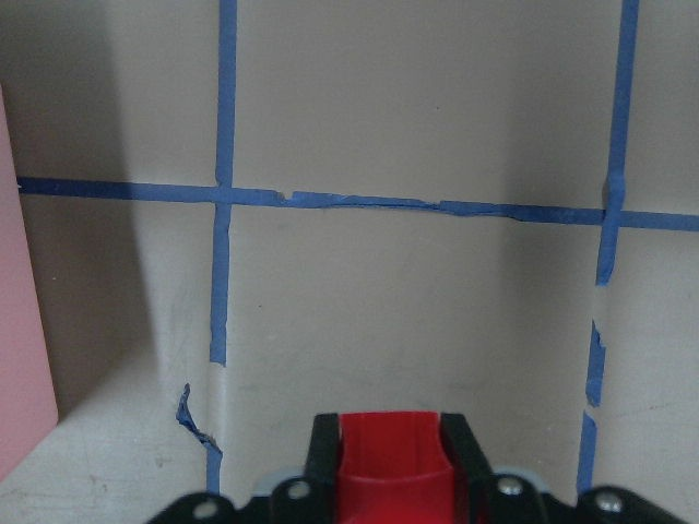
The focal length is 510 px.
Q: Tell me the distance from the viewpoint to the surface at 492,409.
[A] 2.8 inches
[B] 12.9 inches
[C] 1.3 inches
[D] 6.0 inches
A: B
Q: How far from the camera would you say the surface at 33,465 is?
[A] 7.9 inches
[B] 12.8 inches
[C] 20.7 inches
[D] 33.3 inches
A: B
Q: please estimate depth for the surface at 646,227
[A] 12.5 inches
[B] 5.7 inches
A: A
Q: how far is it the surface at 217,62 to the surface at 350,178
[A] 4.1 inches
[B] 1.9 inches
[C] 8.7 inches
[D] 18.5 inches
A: A
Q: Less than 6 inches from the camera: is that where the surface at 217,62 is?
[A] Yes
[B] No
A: B
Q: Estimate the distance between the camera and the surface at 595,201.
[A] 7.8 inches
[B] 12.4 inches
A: B
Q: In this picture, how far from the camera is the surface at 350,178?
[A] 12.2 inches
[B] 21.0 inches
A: A
